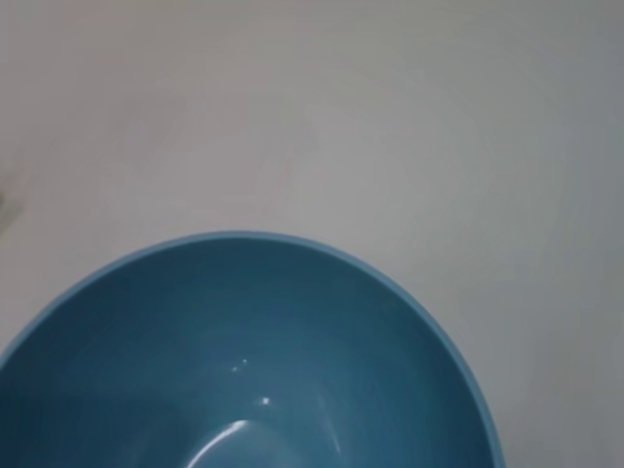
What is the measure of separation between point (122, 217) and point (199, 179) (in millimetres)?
40

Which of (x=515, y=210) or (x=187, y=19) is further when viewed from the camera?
(x=187, y=19)

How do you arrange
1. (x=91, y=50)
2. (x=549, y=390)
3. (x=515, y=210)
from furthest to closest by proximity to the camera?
(x=91, y=50) → (x=515, y=210) → (x=549, y=390)

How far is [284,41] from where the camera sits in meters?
0.343

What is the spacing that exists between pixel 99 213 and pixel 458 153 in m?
0.177

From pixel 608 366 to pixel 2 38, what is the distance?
353 mm

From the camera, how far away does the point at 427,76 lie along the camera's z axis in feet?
1.083

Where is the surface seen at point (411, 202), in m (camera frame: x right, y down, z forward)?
(0.045, -0.016, 0.283)

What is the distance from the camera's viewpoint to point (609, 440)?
0.743ft

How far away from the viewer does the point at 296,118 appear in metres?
0.311

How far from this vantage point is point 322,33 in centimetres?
34.7

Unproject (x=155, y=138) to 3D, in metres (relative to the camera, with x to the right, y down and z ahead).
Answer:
(-0.083, -0.049, 0.301)

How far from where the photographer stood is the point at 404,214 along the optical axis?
0.917 ft

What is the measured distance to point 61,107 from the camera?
1.018ft

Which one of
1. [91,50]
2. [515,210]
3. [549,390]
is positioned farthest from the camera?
[91,50]

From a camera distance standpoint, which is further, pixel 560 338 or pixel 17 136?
pixel 17 136

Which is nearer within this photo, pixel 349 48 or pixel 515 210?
pixel 515 210

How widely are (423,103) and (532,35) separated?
0.090 metres

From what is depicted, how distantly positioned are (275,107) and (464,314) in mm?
147

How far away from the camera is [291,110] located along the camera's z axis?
0.314 meters

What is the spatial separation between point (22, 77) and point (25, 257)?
117 mm

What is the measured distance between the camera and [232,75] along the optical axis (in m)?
0.327

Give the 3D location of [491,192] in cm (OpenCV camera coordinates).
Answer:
(8.4, -2.1, 28.8)
